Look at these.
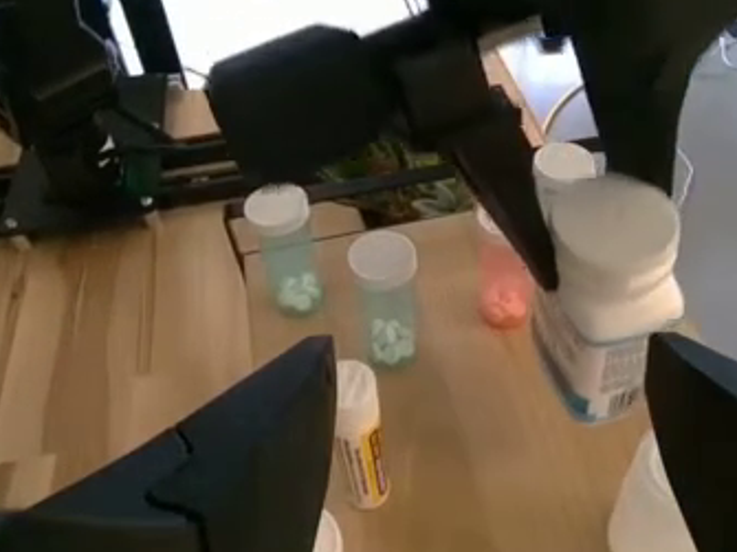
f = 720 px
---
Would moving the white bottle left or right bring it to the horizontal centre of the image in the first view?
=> left
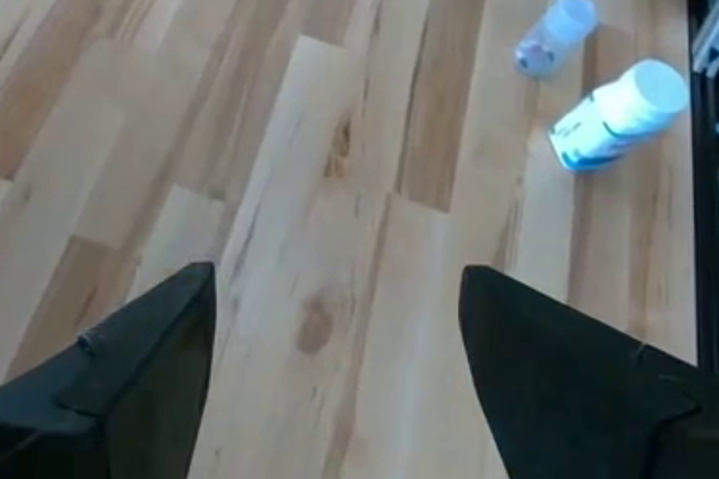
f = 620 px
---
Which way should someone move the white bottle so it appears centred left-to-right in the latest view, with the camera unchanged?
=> left
